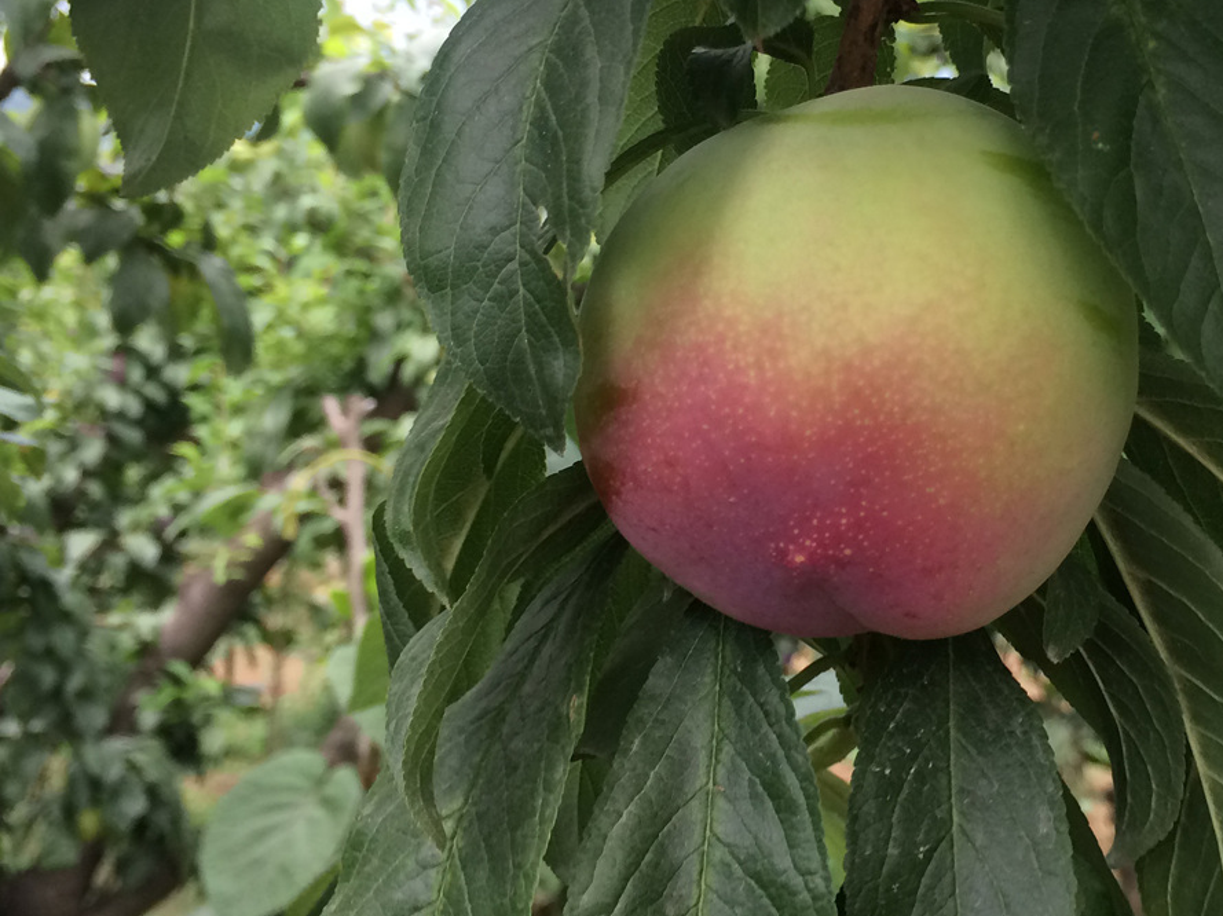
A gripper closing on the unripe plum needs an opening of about 6 centimeters.
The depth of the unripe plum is 17 centimeters.
